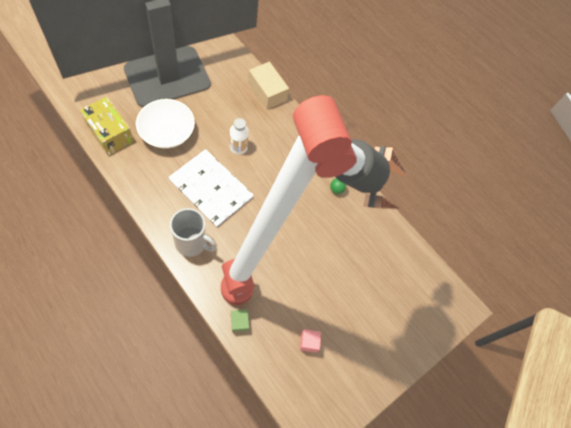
Of the block at x=240, y=320 and the box at x=268, y=85, which lies nearer to the camera? Tell me briefly.
Looks like the block.
Depth check: which is nearer the camera, pixel x=278, y=126 or pixel x=529, y=98? Tell me briefly.
Pixel x=278, y=126.
What's the distance to the monitor at x=139, y=36 from the camera position? Answer in a sentence.
The depth is 1.27m.
need distance the monitor at x=139, y=36 to pixel x=153, y=87
Answer in a sentence.
They're about 0.17m apart.
Based on this photo, what's the distance between the block at x=240, y=320 and pixel x=127, y=223? Tell me briefly.
Approximately 1.08m.
Estimate the distance that separates the box at x=268, y=85 and the book at x=211, y=188. Tell me briefly.
Approximately 0.34m.
Report the depth value at pixel x=250, y=19. Answer in a sentence.
The camera is 1.39m from pixel x=250, y=19.
